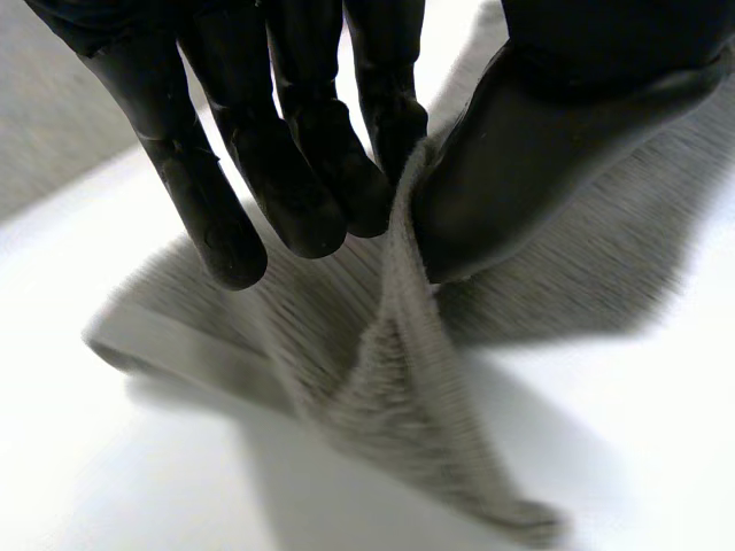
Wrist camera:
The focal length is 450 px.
Is the spot at (111, 146) out past 1 meter from the camera? Answer yes or no. No.
Tell me the distance between the spot at (95, 269) and the spot at (2, 147). (Unit: metres) Number only. 0.265
In this picture, how far from the camera is the spot at (39, 116)? (Unit: metres) Number only. 0.561
Is the spot at (95, 269) in excess of 1 meter from the lens? Answer yes or no. No.
What's the front-to-back distance from the spot at (62, 268) to the spot at (60, 195), relative to the camera? (Unit: metres) Number only. 0.130
Let me know the depth of the spot at (49, 123). (Unit: metres) Number only. 0.570
